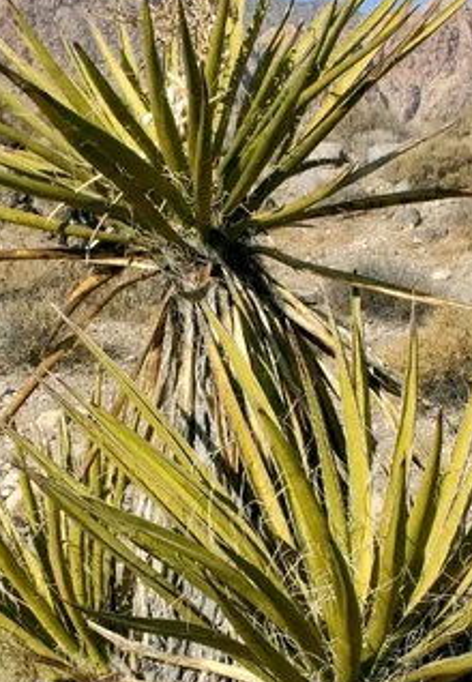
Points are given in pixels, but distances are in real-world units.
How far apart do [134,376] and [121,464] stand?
0.86 meters

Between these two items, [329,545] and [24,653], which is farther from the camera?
[24,653]

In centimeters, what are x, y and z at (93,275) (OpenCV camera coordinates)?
(-48, -22, 346)

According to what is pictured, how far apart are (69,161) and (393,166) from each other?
43.4 ft

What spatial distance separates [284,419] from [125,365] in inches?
200

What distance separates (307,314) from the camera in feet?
11.0

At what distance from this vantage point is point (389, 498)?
2294 millimetres

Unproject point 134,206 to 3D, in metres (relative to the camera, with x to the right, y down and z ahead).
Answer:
(-0.28, -0.37, 2.89)

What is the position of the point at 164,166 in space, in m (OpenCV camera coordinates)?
(-0.21, -0.52, 3.08)

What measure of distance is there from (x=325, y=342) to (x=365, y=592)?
3.40 feet

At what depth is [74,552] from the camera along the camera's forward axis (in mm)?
3500

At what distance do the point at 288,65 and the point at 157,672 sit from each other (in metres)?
1.99

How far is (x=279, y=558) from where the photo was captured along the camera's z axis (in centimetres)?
285

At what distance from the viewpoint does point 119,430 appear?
2.60 m

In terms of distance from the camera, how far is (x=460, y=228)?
12.7m

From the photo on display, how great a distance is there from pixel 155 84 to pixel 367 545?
1298 mm

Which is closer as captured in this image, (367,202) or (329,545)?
(329,545)

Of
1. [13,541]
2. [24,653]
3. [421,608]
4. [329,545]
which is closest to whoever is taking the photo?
[329,545]

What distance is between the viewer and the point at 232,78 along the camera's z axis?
3079 millimetres

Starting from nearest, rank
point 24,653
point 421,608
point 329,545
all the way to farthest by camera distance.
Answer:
point 329,545 < point 421,608 < point 24,653

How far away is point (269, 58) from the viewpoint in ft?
10.6

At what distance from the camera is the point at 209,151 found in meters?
2.87
